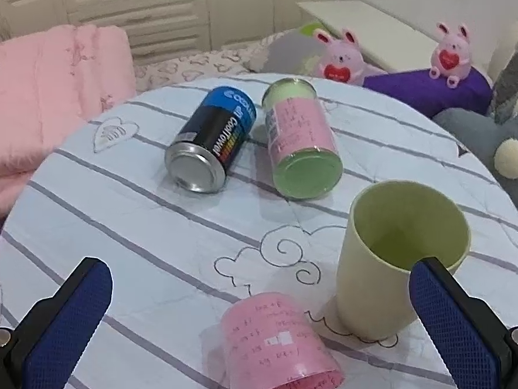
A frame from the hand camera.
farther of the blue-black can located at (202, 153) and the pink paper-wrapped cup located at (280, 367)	blue-black can
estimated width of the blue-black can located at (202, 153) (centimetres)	6
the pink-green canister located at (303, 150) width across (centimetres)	6
